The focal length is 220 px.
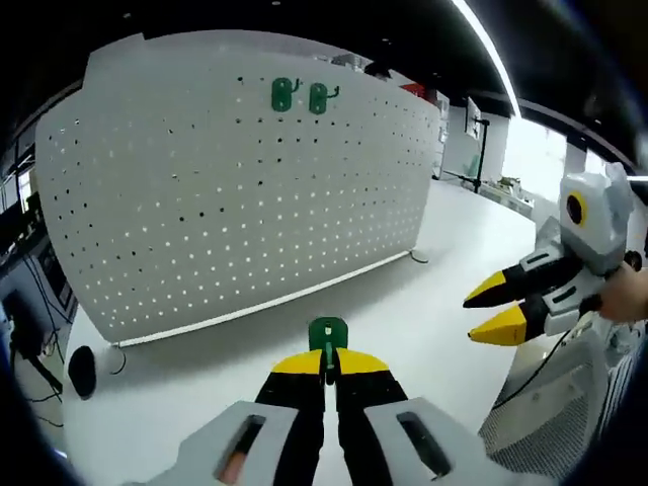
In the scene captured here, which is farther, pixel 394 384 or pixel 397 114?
pixel 397 114

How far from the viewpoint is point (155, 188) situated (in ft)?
0.570

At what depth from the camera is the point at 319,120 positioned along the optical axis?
24.5cm

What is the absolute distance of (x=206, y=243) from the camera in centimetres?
24.0

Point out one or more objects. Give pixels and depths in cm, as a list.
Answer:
- white pegboard (203,192): 21.1 cm
- white table (425,294): 39.7 cm
- green hook (327,334): 12.7 cm

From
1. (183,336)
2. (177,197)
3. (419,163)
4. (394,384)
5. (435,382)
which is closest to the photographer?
(394,384)

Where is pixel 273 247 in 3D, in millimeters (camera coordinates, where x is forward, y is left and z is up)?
(302, 75, 3)

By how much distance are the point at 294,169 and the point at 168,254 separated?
0.196 meters

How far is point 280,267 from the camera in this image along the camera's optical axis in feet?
1.071

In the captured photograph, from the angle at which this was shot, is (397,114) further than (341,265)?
No

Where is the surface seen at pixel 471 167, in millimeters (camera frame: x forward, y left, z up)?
(1564, -1365, 772)

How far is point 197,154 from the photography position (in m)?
0.187

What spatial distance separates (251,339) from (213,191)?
21.3cm

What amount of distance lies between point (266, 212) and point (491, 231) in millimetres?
957

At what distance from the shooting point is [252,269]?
298 millimetres

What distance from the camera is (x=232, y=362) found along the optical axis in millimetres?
247

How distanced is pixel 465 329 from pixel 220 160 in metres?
0.459

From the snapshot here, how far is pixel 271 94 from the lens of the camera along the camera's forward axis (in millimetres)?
195
